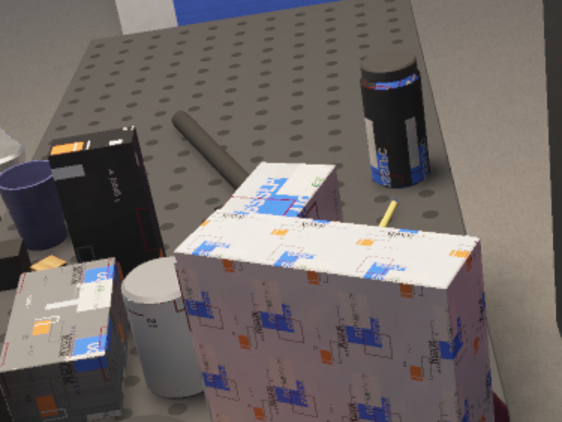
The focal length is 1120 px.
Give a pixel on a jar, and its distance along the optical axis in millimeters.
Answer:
[394,118], 1238 millimeters

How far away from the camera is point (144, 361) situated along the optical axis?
3.233 ft

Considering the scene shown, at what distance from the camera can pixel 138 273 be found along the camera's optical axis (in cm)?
98.4

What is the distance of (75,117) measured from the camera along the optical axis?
1.647m

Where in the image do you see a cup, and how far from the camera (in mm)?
(33, 204), 1253 mm

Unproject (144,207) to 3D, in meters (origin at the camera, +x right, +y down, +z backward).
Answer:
(-0.138, -0.004, -1.124)

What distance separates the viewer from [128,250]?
114.7cm

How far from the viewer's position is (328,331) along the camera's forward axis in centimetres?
66.5

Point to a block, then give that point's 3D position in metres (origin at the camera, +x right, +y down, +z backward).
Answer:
(6, 264), at (-0.300, 0.058, -1.203)

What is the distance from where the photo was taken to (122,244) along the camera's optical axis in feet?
3.751

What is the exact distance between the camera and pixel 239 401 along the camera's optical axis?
73.4 cm

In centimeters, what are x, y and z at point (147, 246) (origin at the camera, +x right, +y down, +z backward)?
(-13.8, 3.6, -114.5)

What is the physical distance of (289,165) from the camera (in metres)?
0.895
